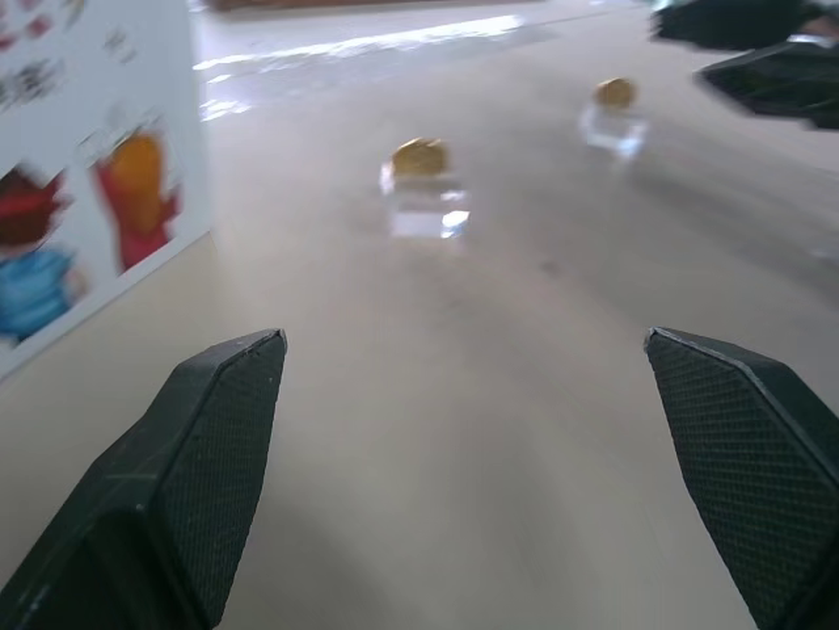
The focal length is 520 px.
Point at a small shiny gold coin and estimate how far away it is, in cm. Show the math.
Location: (421, 156)
Edge pixels: (392, 156), (447, 156)
Span in the image = 447 - 392 = 55 px
Actual span ~ 2.3 cm
Distance = focal length * actual span / span in the image = 520 * 2.3 / 55 = 21.7 cm
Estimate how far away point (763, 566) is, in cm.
6.7
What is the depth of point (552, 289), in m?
0.20
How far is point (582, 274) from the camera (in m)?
0.21
